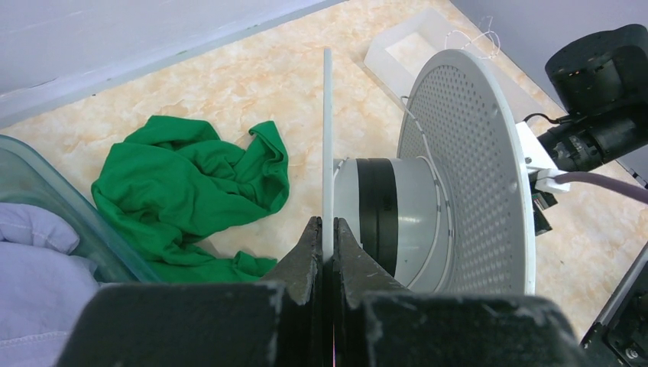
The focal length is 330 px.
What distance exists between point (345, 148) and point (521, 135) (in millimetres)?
275

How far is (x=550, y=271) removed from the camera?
0.510 metres

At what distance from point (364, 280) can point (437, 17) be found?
0.689 metres

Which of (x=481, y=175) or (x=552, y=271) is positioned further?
(x=552, y=271)

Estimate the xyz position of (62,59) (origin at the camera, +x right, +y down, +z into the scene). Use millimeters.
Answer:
(-366, -170, 447)

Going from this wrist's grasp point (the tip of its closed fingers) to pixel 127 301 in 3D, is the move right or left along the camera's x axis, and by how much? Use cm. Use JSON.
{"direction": "left", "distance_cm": 2.0}

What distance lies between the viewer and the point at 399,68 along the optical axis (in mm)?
553

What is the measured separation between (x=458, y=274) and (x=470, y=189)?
3.9 cm

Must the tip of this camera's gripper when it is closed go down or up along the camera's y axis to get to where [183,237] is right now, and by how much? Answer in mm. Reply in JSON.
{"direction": "down", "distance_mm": 45}

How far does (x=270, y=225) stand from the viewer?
44.7 cm

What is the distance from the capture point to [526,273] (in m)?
0.101

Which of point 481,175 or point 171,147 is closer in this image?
point 481,175

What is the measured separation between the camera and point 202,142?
0.435 meters

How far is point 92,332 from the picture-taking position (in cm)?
3.1

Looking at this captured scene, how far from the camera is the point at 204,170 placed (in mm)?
427

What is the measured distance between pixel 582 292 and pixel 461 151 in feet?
1.729

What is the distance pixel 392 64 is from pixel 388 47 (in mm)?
98

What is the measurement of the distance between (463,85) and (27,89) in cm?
56.7

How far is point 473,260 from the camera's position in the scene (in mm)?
134

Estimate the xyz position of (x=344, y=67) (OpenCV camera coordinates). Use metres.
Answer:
(0.027, -0.208, 0.592)

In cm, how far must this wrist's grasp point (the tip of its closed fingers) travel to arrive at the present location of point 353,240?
3.6

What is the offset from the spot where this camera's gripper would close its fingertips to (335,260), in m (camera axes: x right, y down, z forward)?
(0.002, 0.003, -0.054)

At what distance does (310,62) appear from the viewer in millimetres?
581

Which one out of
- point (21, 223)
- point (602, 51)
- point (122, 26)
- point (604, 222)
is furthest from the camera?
point (604, 222)

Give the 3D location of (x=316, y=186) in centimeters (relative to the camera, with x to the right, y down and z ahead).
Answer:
(-1.9, 0.5, 48.6)

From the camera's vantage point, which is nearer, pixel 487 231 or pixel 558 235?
pixel 487 231

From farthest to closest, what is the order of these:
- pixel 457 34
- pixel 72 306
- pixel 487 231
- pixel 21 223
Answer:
pixel 457 34 → pixel 21 223 → pixel 72 306 → pixel 487 231
